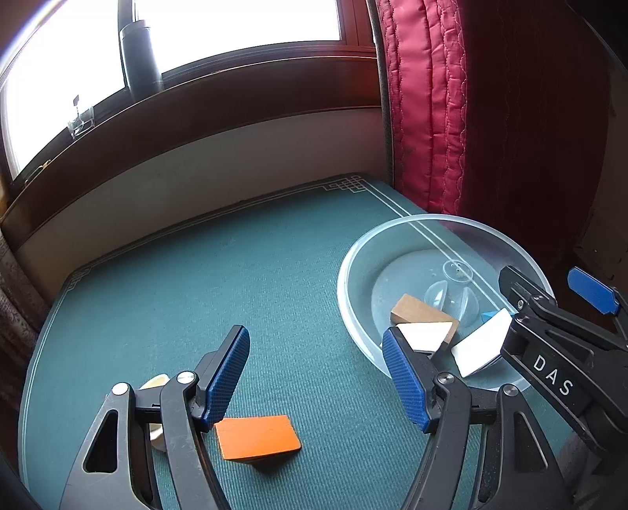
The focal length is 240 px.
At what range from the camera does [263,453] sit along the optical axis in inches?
4.58

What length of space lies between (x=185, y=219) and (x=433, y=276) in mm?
457

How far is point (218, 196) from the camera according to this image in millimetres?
439

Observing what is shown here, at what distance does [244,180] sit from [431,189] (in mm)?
337

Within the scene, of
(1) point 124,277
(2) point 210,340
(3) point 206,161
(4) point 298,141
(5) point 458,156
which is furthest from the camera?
(4) point 298,141

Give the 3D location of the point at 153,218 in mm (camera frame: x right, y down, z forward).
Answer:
(-334, -98, 413)

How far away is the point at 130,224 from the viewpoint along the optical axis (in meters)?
0.398

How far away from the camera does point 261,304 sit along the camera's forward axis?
249mm

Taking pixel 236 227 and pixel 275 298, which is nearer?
pixel 275 298

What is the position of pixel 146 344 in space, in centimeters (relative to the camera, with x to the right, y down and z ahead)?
(-19.3, 9.1, 21.8)

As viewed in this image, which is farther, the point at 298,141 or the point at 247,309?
the point at 298,141

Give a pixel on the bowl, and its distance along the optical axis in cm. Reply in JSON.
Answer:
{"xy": [353, 314], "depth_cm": 18.2}

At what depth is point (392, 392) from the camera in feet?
0.527

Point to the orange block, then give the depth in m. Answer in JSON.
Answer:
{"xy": [257, 437], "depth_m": 0.126}

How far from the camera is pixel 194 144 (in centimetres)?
35.8

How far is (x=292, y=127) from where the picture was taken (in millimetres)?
397

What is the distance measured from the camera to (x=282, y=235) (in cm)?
34.4

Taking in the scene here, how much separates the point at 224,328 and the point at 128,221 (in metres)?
0.376

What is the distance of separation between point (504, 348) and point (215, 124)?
470 millimetres
